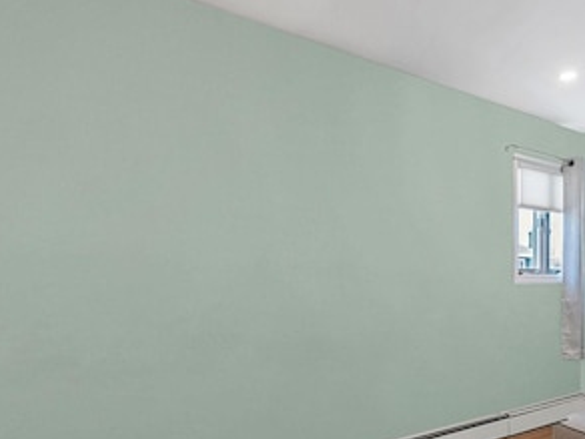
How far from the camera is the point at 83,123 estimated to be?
2490mm

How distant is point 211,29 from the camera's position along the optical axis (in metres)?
2.78

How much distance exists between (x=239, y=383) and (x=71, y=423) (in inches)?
29.5

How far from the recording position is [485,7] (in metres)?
2.45

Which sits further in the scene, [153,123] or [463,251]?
[463,251]

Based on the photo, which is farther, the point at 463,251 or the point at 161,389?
the point at 463,251

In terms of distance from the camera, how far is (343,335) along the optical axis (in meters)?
2.96

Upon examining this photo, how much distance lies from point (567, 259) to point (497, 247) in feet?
2.92

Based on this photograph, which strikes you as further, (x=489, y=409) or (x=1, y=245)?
(x=489, y=409)

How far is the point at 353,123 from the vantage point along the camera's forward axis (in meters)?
3.11

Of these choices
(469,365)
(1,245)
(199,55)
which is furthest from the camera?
(469,365)

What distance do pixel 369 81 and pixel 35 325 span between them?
2234 millimetres

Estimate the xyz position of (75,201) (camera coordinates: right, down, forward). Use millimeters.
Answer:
(-905, -63, 2439)

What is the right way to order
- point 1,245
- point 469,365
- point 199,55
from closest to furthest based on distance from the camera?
point 1,245, point 199,55, point 469,365

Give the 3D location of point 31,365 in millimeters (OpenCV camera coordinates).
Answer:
(-1050, 629, 2306)

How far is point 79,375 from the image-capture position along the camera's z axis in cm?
237

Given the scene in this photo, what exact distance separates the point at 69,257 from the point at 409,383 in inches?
82.7

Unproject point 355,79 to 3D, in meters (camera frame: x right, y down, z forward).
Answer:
(0.43, -0.86, 3.15)

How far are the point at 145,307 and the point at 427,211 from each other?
1.88 m

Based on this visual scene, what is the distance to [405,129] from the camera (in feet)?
10.8

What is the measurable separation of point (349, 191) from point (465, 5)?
1205 millimetres

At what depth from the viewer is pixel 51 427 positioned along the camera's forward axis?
2.30 metres

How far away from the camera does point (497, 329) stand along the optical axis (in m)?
3.58
